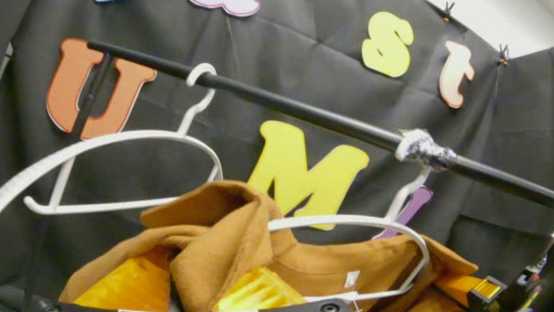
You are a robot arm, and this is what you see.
**Question:** What's the distance from my viewpoint to the surface at (384, 48)?
**Answer:** It's 79.1 cm away.

**Question:** If I'm looking through this camera, how far away is the surface at (214, 44)?
**Answer:** Depth: 73.3 cm.

**Question:** how much deeper in the frame is the surface at (210, 159) than the surface at (73, 154)
**Answer:** About 56.7 cm.

